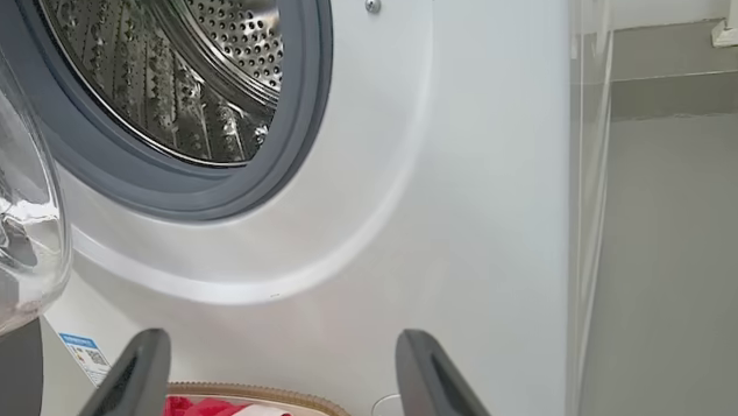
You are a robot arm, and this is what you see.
In the comparison between the surface at <579, 68> and the surface at <220, 133>, the closer to the camera is the surface at <579, 68>.
As far as I can tell, the surface at <498, 197> is 14.3 in from the camera.
Looking at the surface at <142, 201> and the surface at <383, 205>, the camera sits closer to the surface at <383, 205>.
